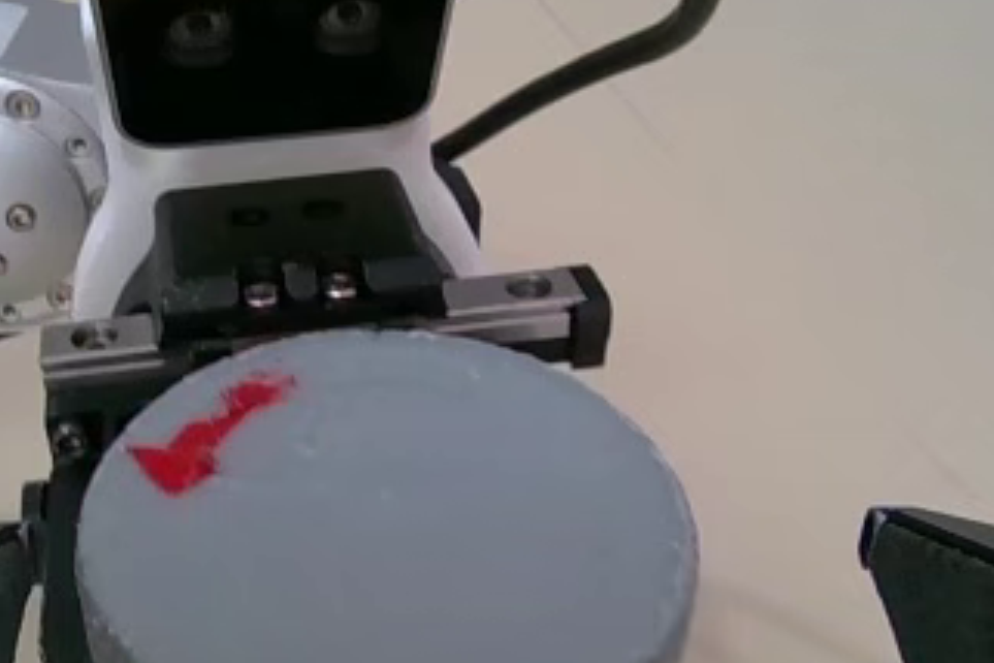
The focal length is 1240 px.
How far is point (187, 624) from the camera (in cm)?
8.1
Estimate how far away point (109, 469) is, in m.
0.093
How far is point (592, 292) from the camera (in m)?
0.162
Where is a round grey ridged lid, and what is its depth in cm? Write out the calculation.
Pixel: (391, 565)
Opposite edges: (78, 582), (695, 582)
Apparent size = 695 − 78 = 617 px
True size ≈ 4.3 cm
Distance = focal length × true size / apparent size = 1240 × 4.3 / 617 = 8.6 cm
